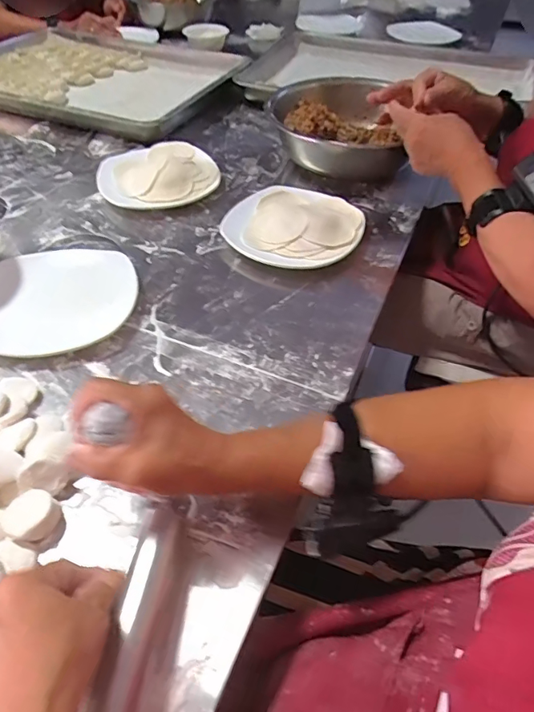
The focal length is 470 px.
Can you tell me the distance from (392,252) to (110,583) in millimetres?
512

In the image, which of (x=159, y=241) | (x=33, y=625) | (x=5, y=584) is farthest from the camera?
(x=159, y=241)

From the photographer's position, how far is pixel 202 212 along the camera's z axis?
0.702 meters

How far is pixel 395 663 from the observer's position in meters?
0.329

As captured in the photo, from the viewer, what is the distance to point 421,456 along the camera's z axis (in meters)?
0.350

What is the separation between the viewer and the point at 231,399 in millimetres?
471

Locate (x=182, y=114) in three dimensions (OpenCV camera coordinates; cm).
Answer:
(-15.2, -43.3, 85.0)

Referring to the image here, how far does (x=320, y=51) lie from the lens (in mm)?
1171

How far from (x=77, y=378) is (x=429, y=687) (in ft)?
1.295

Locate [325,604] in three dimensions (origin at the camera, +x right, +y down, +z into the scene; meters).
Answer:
(0.051, 0.218, 0.417)

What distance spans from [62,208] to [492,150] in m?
0.639

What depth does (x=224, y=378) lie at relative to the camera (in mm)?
490

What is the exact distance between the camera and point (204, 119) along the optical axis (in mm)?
890

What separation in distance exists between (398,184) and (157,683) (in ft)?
2.414

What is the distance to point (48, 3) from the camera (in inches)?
49.09

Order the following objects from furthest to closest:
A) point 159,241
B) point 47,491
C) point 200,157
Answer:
1. point 200,157
2. point 159,241
3. point 47,491

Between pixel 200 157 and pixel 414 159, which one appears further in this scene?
pixel 200 157

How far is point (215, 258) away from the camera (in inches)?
25.12

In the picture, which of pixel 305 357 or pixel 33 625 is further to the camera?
pixel 305 357

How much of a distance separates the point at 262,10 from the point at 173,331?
162.1 centimetres

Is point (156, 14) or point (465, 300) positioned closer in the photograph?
point (465, 300)

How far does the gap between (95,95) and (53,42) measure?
265 mm

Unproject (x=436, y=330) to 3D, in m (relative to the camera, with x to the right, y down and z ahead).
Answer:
(0.250, -0.037, 0.700)
